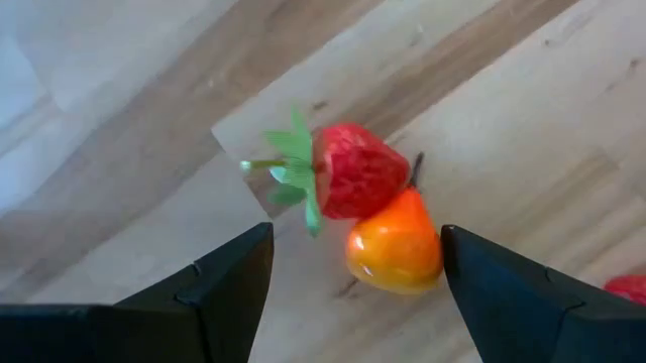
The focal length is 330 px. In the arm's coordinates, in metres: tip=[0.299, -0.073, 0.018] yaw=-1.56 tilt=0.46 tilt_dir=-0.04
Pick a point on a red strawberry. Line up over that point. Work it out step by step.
Red strawberry: at (361, 167)
Spot straight below the gripper: (355, 240)
Gap right in the picture ~ 0.000 m
Gap up in the picture ~ 0.022 m
Picture right, in the arm's axes = (cos(yaw), sin(yaw)) = (cos(-1.56), sin(-1.56)) = (0.011, -1.000)
Picture up, in the arm's axes = (-sin(yaw), cos(yaw)) = (1.000, 0.011)
Move = gap right * picture right + gap up * picture up = 0.000 * (0.011, -1.000) + 0.022 * (1.000, 0.011) = (0.022, 0.000) m
Goal = tip + move = (0.299, -0.073) + (0.022, 0.000) = (0.321, -0.073) m
Distance to move = sqrt(0.022**2 + 0.000**2) = 0.022 m
Lined up before the move (within 0.02 m)? 0.022 >= 0.02, so no
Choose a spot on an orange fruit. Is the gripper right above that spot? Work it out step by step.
Orange fruit: at (394, 248)
Spot straight below the gripper: (355, 240)
Gap right in the picture ~ 0.009 m
Gap up in the picture ~ -0.001 m
Picture right, in the arm's axes = (cos(yaw), sin(yaw)) = (cos(-1.56), sin(-1.56)) = (0.011, -1.000)
Picture up, in the arm's axes = (-sin(yaw), cos(yaw)) = (1.000, 0.011)
Move = gap right * picture right + gap up * picture up = 0.009 * (0.011, -1.000) + (-0.001) * (1.000, 0.011) = (-0.001, -0.009) m
Goal = tip + move = (0.299, -0.073) + (-0.001, -0.009) = (0.298, -0.082) m
Distance to move = sqrt((-0.001)**2 + (-0.009)**2) = 0.009 m
Lined up (within 0.02 m)? 0.009 < 0.02, so yes
